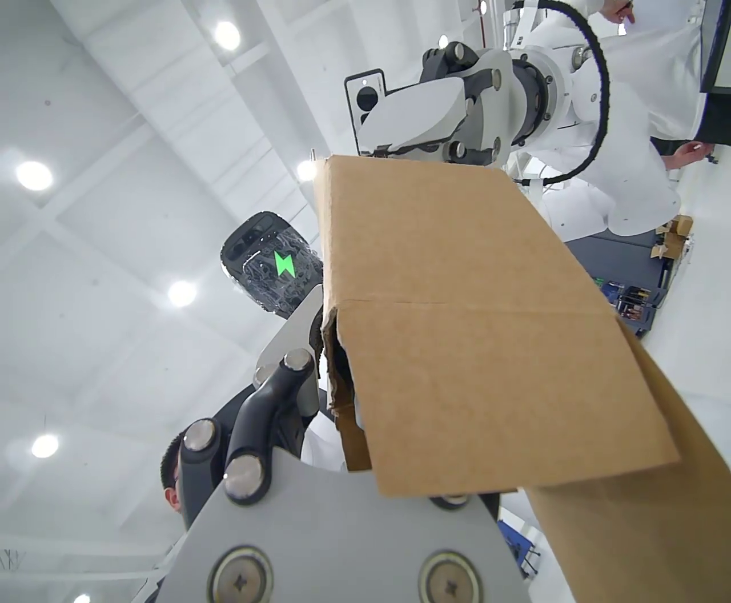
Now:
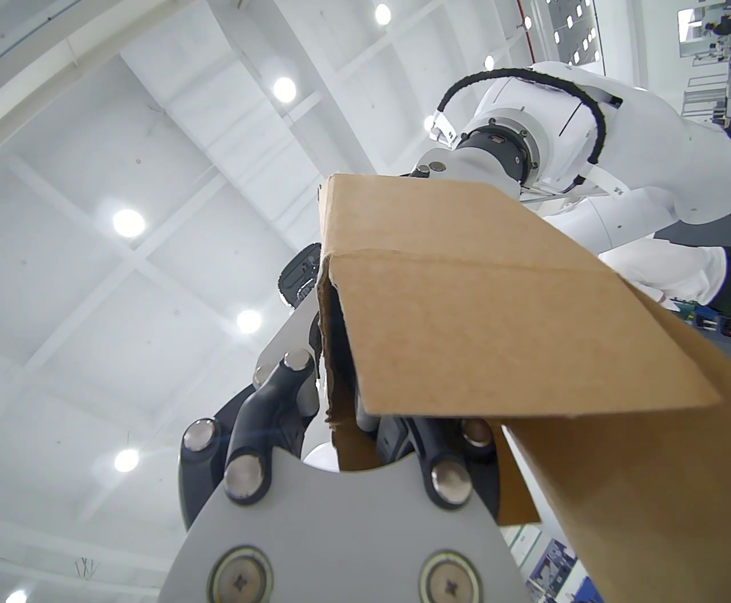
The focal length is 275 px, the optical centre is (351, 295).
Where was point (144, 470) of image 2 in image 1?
[66, 454]
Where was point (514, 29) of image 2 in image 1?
[470, 12]
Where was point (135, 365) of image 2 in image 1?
[47, 342]
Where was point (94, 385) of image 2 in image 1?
[0, 364]
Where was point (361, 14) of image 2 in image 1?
out of view
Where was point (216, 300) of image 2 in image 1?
[142, 269]
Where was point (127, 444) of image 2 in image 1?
[45, 428]
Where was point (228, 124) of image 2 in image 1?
[158, 67]
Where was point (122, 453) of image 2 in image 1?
[40, 438]
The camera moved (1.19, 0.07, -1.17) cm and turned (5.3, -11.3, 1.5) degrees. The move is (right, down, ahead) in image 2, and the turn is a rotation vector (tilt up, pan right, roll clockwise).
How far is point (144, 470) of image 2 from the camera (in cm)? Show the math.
In image 1: (66, 454)
Lens distortion: too large to triangulate
Estimated depth ≈ 428.8 cm
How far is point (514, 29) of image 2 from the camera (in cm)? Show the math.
In image 1: (470, 12)
Lens distortion: too large to triangulate
Estimated depth ≈ 452.0 cm
